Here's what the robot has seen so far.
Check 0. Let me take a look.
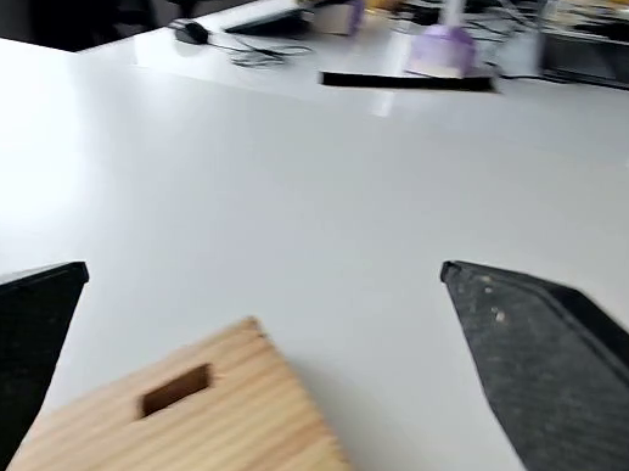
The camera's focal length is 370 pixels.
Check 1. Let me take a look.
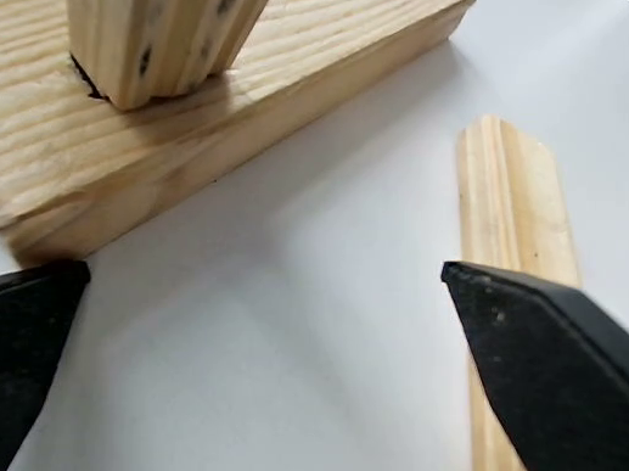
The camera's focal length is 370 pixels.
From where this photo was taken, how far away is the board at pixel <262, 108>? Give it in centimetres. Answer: Around 10.6 centimeters.
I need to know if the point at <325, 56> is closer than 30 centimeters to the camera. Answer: Yes.
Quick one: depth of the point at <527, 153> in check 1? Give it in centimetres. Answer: Around 18.5 centimeters.
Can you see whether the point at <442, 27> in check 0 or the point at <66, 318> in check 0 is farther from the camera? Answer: The point at <442, 27> in check 0.
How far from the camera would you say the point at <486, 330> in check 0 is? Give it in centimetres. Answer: Around 8.4 centimeters.
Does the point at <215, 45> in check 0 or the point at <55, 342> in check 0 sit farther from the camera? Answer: The point at <215, 45> in check 0.
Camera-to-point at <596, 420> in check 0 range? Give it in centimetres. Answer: Around 5.7 centimeters.
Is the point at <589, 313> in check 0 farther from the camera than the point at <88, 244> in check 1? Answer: No.
